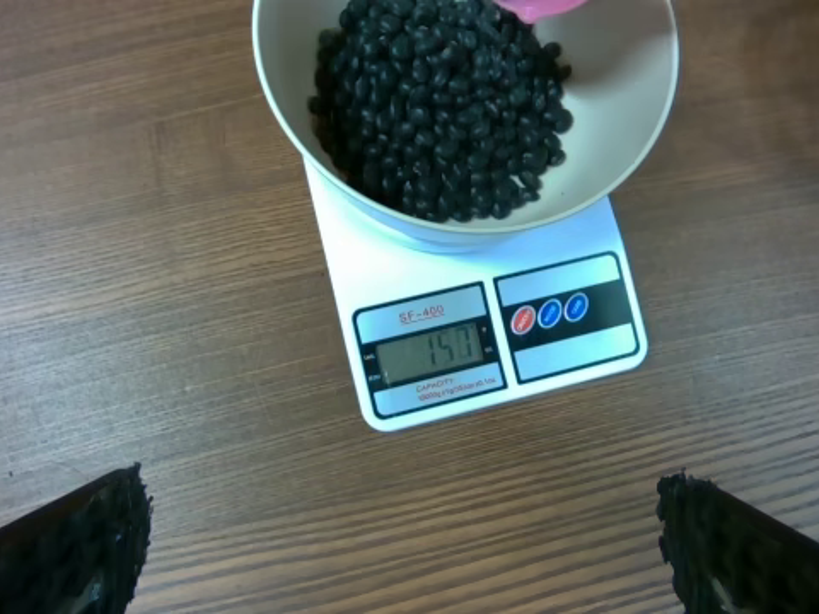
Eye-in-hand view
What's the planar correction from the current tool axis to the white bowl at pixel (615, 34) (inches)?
Go 3.5 inches right and 2.9 inches up.
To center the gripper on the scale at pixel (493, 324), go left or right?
Confirmed: right.
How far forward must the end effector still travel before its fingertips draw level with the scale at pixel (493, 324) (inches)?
7.0 inches.
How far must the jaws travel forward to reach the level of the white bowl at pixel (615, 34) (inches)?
8.3 inches.
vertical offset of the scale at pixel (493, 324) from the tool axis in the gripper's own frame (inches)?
The gripper should go 2.3 inches down.
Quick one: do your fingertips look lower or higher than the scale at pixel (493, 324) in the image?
In the image, the fingertips appear lower than the scale at pixel (493, 324).
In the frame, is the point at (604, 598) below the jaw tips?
Yes.
